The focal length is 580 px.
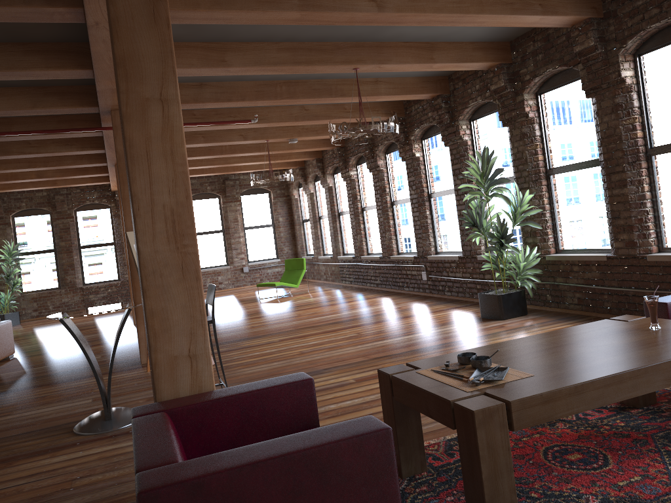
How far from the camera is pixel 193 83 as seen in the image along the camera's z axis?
24.1 feet

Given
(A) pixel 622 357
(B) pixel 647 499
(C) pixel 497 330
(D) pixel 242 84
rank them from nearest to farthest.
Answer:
(B) pixel 647 499 < (A) pixel 622 357 < (C) pixel 497 330 < (D) pixel 242 84

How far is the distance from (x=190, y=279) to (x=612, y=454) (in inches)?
90.1

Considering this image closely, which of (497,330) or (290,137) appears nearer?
(497,330)

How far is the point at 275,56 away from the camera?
6194 millimetres

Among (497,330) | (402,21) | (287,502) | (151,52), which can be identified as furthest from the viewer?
(497,330)

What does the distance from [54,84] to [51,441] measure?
13.7 ft

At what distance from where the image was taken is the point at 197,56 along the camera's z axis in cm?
591

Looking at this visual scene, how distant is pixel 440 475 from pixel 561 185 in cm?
495

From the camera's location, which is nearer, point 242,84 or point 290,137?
point 242,84

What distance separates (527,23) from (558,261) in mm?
2807

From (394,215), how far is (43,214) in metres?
9.58

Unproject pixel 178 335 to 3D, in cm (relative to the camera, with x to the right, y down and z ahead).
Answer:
(-78, 55, 288)

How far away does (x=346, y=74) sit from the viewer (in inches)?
309

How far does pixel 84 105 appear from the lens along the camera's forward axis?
688cm

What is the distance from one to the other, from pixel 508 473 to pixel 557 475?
2.14ft

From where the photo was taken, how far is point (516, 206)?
7.02 m

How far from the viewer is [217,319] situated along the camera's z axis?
1027cm

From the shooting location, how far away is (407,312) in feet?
27.8

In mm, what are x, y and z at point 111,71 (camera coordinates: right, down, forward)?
(-2141, -1464, 5553)

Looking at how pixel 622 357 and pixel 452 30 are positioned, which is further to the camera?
pixel 452 30

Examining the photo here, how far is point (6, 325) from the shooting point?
28.5ft

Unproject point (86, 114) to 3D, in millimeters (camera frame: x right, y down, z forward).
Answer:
(-3534, -1560, 8249)
